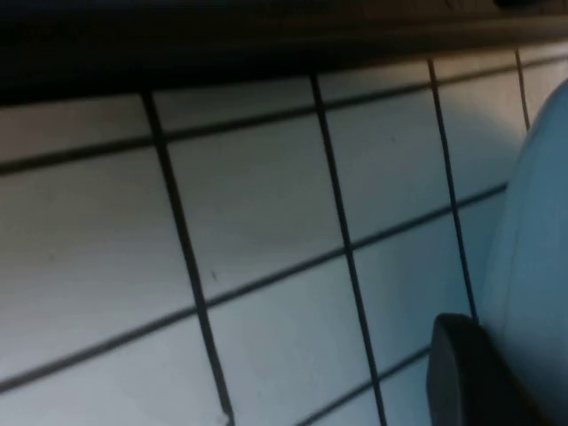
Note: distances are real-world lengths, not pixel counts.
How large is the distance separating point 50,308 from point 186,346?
63 millimetres

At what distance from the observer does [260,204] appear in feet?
0.898

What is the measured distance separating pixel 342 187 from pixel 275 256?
0.191 ft

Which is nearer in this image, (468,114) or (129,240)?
(129,240)

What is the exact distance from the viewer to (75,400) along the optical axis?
21.9 centimetres

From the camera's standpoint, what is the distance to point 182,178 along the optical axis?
0.248 metres

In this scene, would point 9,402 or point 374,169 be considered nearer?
point 9,402

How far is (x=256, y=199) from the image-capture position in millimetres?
273

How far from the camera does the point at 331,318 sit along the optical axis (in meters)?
0.303

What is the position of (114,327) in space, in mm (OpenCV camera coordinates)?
(-72, 46, 228)

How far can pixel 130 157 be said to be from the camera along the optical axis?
0.767 ft

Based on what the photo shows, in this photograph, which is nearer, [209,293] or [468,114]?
[209,293]

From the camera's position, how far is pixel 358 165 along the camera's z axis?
0.311 metres

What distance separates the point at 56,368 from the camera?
214mm

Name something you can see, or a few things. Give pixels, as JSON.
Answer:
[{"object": "plate", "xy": [532, 231]}]

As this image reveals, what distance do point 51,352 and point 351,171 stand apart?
179 millimetres

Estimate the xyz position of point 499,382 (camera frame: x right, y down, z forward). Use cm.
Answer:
(3.4, 2.6, 8.6)

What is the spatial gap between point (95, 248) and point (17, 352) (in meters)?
0.048
